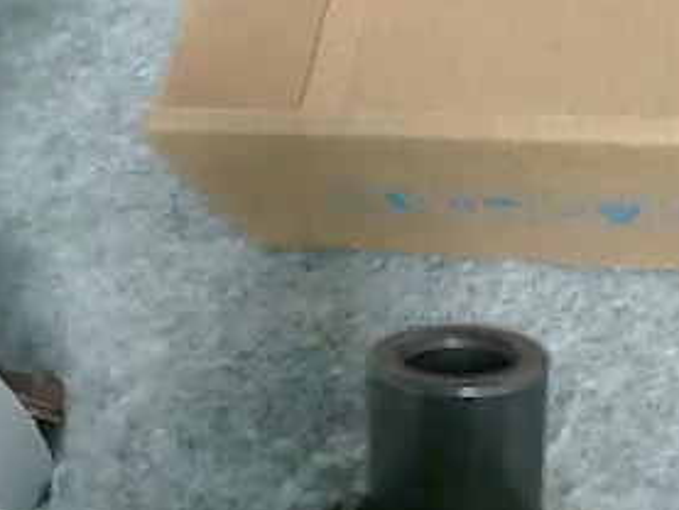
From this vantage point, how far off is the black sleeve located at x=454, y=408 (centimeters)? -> The black sleeve located at x=454, y=408 sits about 11.3 cm away.
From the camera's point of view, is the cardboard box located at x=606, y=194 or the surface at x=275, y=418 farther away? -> Looks like the surface at x=275, y=418.
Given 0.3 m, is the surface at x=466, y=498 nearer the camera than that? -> yes
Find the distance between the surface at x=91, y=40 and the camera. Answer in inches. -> Roughly 12.4 in.
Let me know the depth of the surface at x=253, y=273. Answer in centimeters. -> Its depth is about 26.0 cm.
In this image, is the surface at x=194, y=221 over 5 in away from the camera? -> yes
